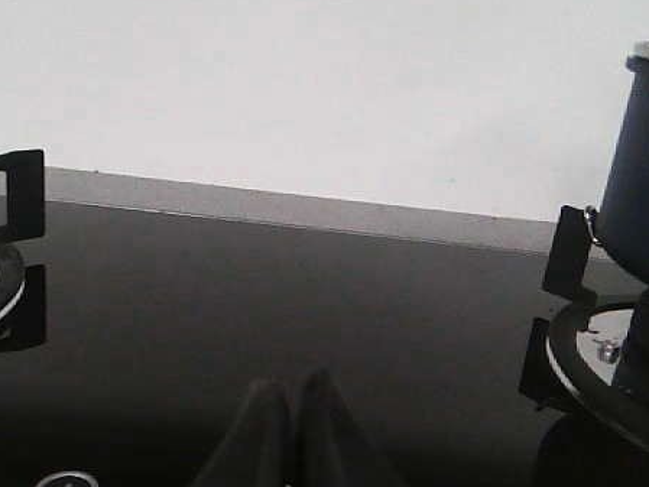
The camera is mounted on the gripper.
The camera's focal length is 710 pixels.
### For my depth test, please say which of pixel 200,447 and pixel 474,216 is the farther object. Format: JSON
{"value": "pixel 474,216"}

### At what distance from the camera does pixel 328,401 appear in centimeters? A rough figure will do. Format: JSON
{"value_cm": 11}

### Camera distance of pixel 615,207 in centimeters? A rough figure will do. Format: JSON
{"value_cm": 32}

